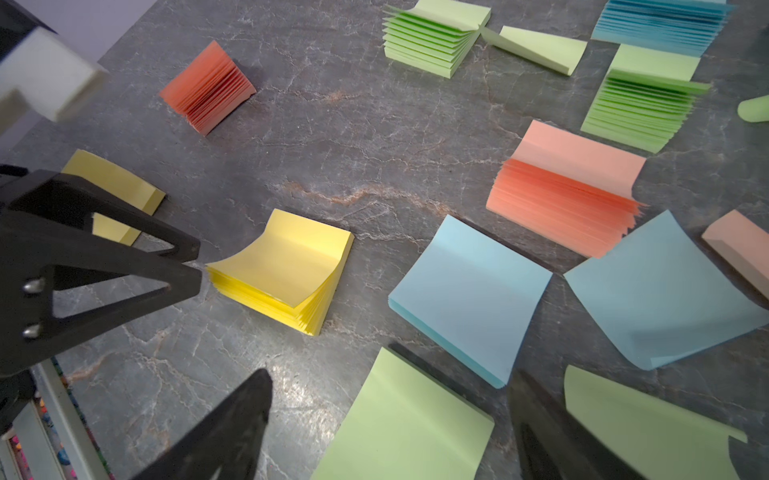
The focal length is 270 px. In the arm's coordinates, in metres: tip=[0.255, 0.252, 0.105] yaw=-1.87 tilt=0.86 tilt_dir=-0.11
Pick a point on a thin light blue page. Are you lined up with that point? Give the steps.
Thin light blue page: pixel (468, 294)
Going straight down, the gripper lands at: (417, 369)
Offset right in the image: about 0.036 m
Offset up in the image: about 0.042 m
Image right, in the arm's axes = (cos(yaw), sin(yaw)) = (cos(-1.87), sin(-1.87)) = (-0.295, -0.956)
Image up, in the arm's axes = (-sin(yaw), cos(yaw)) = (0.956, -0.295)
Move = offset right * image right + offset up * image up = 0.036 * (-0.295, -0.956) + 0.042 * (0.956, -0.295) = (0.030, -0.047) m
Target = tip + move = (0.255, 0.252) + (0.030, -0.047) = (0.285, 0.205) m
Length of the move = sqrt(0.030^2 + (-0.047)^2) = 0.056 m
Lined up (within 0.02 m)? 0.056 >= 0.02, so no
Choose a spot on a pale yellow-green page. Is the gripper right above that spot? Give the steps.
Pale yellow-green page: pixel (669, 442)
Going straight down, the gripper lands at: (417, 369)
Offset right in the image: about 0.132 m
Offset up in the image: about -0.031 m
Image right, in the arm's axes = (cos(yaw), sin(yaw)) = (cos(-1.87), sin(-1.87)) = (-0.295, -0.956)
Image up, in the arm's axes = (-sin(yaw), cos(yaw)) = (0.956, -0.295)
Move = offset right * image right + offset up * image up = 0.132 * (-0.295, -0.956) + (-0.031) * (0.956, -0.295) = (-0.069, -0.117) m
Target = tip + move = (0.255, 0.252) + (-0.069, -0.117) = (0.186, 0.135) m
Length of the move = sqrt((-0.069)^2 + (-0.117)^2) = 0.136 m
Lined up (within 0.02 m)? 0.136 >= 0.02, so no
